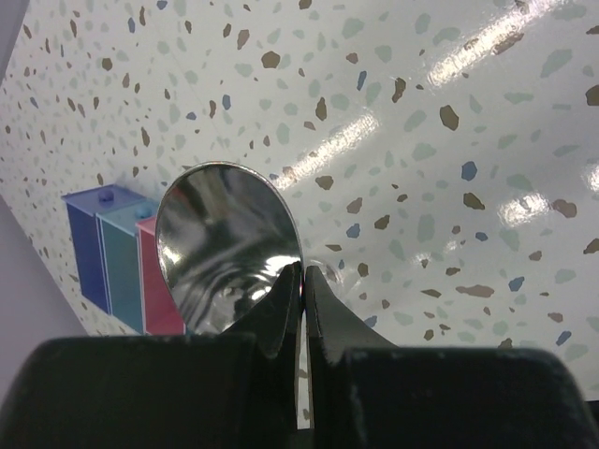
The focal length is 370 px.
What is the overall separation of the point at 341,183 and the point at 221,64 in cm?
17.8

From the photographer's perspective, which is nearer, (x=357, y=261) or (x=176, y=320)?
(x=357, y=261)

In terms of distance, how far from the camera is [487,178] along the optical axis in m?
0.292

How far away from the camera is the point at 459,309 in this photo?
13.41 inches

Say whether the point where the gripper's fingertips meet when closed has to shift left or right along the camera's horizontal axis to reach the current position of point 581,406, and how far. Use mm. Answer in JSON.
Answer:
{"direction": "right", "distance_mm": 25}

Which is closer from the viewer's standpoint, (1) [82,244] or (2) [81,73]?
(2) [81,73]

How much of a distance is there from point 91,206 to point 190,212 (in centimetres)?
41.5

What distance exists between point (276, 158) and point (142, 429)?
0.368 metres

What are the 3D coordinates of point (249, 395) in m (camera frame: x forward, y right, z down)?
(0.040, -0.006, 0.018)

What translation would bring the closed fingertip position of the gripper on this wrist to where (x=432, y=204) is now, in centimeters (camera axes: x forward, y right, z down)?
(17.1, 11.1, -4.0)

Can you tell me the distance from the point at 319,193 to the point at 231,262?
9.40 inches

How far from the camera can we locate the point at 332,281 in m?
0.402

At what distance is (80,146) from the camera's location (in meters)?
0.552

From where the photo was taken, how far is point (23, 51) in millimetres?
546

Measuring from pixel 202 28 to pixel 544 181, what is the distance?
1.143ft

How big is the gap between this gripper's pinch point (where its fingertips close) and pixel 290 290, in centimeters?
3.7

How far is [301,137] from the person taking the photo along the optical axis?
36.2 centimetres

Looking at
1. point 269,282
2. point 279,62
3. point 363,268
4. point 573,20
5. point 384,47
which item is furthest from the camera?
point 363,268

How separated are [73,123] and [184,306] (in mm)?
528

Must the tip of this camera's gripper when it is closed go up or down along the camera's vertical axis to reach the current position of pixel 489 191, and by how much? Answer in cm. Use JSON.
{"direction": "up", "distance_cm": 4.9}

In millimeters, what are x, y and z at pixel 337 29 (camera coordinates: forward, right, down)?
(311, 26, -171)

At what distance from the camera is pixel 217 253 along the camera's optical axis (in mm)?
142

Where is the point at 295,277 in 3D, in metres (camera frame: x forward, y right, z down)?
(0.128, -0.004, 0.016)

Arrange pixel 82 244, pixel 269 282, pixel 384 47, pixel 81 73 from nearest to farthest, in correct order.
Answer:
1. pixel 269 282
2. pixel 384 47
3. pixel 81 73
4. pixel 82 244

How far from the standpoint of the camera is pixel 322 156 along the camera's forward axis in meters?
0.358

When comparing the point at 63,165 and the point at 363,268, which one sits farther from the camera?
the point at 63,165

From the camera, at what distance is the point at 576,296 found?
0.946ft
